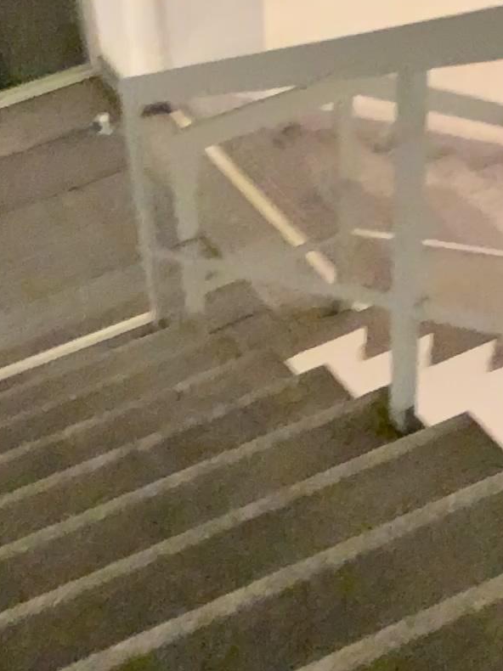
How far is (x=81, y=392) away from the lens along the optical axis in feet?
12.7

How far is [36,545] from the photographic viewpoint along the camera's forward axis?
2778mm

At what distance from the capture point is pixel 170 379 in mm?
3772

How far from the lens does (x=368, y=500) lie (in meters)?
2.55

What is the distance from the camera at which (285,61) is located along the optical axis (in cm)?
250

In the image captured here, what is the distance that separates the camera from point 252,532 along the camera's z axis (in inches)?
99.9

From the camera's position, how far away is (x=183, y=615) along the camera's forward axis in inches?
89.6
